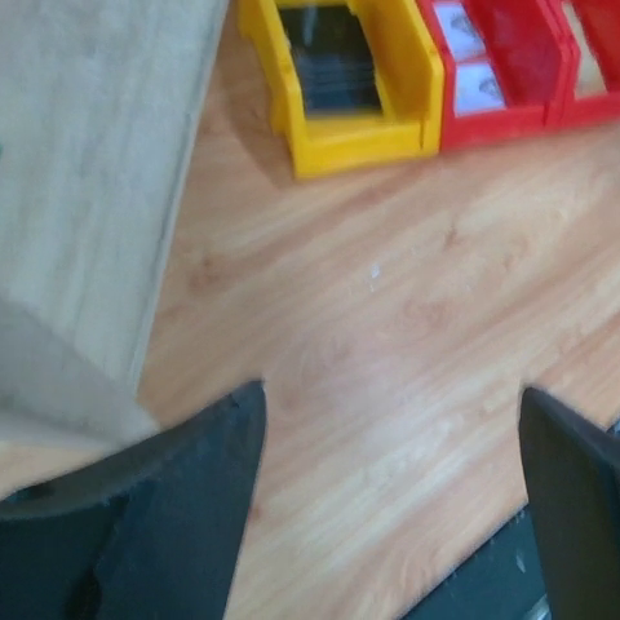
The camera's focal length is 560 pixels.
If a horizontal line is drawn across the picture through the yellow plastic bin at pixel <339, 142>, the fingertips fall below it.
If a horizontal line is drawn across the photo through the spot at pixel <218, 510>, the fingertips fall above it.
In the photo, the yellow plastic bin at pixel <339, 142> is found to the left of the gripper.
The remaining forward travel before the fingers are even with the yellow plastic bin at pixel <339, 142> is 0.275 meters.
